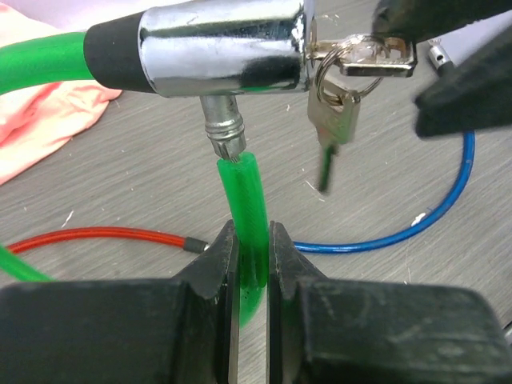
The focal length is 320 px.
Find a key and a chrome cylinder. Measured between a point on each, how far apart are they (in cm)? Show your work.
Key: pixel (334, 122), depth ≈ 8.1 cm
Chrome cylinder: pixel (210, 47), depth ≈ 6.9 cm
Difference across the image ≈ 3.3 cm
Depth difference = 8.1 − 6.9 = 1.2 cm
Straight-line distance = √(difference across the image² + depth difference²) = √(3.3² + 1.2²) = 3.5 cm
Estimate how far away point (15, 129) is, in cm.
41.3
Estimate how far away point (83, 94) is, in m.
0.435
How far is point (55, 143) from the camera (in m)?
0.424
